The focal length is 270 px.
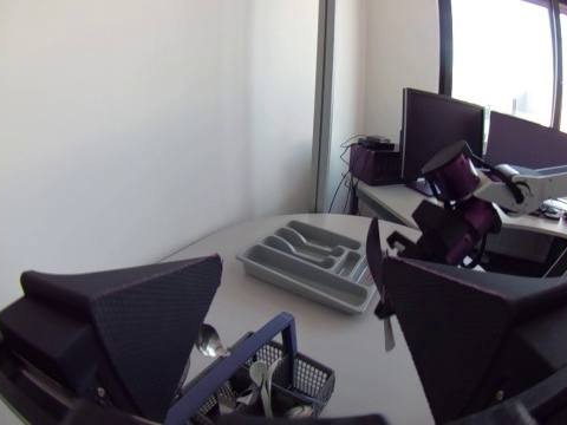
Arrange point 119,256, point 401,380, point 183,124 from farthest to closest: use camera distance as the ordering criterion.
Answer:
point 183,124 → point 119,256 → point 401,380

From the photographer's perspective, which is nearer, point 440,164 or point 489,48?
point 440,164

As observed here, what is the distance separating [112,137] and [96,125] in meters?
0.058

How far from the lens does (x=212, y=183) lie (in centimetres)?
90.0

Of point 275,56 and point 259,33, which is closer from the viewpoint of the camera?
point 259,33

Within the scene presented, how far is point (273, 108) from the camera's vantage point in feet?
3.536

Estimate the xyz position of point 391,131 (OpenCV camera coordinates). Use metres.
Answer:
(0.892, -0.663, 2.015)

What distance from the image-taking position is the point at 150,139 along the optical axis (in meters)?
0.655

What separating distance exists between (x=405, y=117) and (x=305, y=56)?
0.583 m

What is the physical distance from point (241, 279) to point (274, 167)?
0.626 meters

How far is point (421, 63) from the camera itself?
167.2cm

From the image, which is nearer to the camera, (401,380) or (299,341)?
(401,380)

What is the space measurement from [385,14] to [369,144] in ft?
4.340

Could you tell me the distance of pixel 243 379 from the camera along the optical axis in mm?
325

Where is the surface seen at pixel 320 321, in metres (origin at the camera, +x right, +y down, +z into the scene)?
(0.080, 0.245, 0.560)

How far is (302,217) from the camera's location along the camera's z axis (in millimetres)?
1056

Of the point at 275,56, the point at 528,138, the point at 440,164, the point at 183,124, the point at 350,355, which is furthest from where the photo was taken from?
the point at 528,138

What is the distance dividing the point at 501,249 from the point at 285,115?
82.60 inches

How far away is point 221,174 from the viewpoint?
0.927 meters

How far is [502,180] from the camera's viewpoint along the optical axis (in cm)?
25.1

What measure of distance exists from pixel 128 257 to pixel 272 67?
893 mm

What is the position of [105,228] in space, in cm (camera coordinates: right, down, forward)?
(-46.9, 5.0, 59.4)

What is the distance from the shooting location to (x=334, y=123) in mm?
1622
